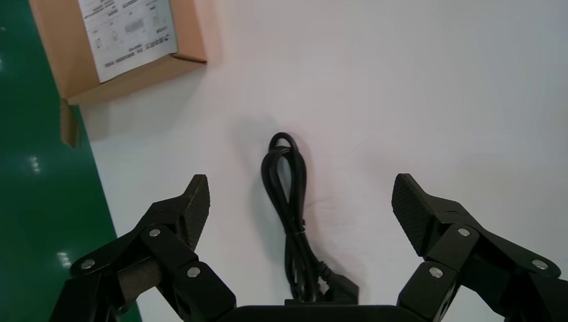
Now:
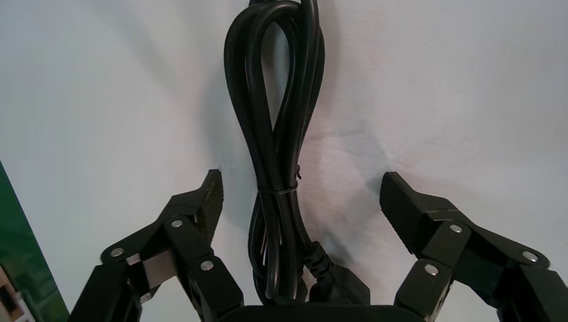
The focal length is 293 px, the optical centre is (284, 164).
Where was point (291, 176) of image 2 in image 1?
[300, 224]
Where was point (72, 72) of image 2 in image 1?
[176, 191]
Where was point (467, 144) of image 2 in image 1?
[381, 195]
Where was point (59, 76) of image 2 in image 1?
[168, 195]
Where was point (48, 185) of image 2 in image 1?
hidden
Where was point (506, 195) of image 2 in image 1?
hidden
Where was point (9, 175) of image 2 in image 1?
hidden
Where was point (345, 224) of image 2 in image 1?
[337, 250]
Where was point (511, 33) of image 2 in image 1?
[379, 146]
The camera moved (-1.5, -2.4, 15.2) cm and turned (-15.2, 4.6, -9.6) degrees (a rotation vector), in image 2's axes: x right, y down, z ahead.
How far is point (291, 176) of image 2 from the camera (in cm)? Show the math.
Same point in image 1: (300, 224)
Lens distortion: small
With the camera's turn undone = (300, 224) rotated by (15.2, -4.6, 9.6) degrees = (273, 146)
Parallax in y = 146 - 176 = -30 px
Pixels from centre = 146 - 164 = -18 px
Depth = (focal length * move down - pixels from centre * move ahead) / parallax = (293 * (-2.4) - (-18) * 15.2) / (-30) = (-703.2 - (-273.6)) / (-30) = -429.6 / (-30) = 14.3 cm
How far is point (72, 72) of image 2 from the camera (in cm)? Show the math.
Same point in image 1: (176, 191)
Lens distortion: small
With the camera's turn undone = (176, 191) rotated by (15.2, -4.6, 9.6) degrees = (149, 91)
Parallax in x = 149 - 72 = 77 px
Pixels from centre = 149 - 284 = -135 px
Depth = (focal length * move right - pixels from centre * move ahead) / parallax = (293 * (-1.5) - (-135) * 15.2) / 77 = (-439.5 - (-2052)) / 77 = 1612.5 / 77 = 20.9 cm
